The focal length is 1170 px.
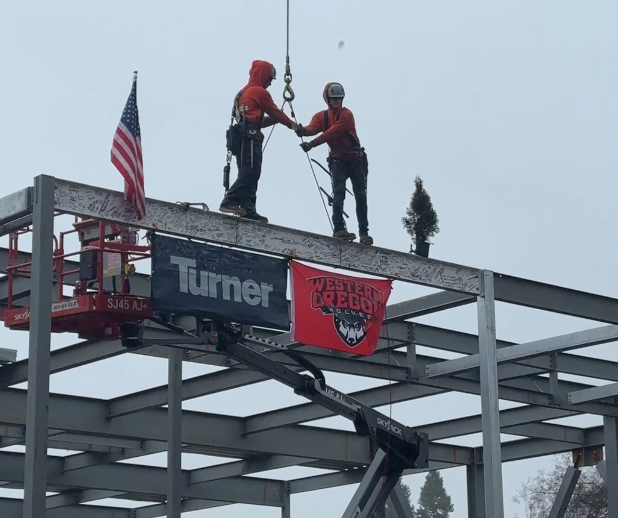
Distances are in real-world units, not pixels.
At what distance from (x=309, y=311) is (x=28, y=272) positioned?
147 inches

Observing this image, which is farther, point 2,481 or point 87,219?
point 2,481

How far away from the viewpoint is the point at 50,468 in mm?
25625

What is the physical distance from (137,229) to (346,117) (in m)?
3.85

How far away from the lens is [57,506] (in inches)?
1145

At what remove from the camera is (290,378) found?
14.6 metres

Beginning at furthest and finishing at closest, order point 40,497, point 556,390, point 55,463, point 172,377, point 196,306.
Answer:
point 55,463 > point 556,390 > point 172,377 > point 196,306 > point 40,497

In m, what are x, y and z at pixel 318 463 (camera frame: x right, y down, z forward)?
(0.20, 4.35, 24.94)

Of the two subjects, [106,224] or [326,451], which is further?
[326,451]

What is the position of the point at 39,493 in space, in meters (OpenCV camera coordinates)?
(-2.54, 2.22, 11.03)

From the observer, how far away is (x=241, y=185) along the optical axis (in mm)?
14141

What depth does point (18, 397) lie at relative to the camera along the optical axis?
776 inches

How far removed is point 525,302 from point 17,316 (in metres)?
7.35

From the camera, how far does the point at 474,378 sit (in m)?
20.6

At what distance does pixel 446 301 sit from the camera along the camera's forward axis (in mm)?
16781

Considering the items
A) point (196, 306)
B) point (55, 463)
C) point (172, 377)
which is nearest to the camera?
point (196, 306)

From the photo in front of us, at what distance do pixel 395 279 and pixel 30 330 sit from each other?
541cm

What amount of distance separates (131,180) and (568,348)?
839 centimetres

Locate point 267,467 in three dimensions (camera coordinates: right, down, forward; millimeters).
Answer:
(-897, 4476, 25047)

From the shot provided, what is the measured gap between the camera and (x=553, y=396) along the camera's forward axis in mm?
21078

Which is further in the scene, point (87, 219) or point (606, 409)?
point (606, 409)

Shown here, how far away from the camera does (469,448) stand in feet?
85.0

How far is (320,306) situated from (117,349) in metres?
4.71
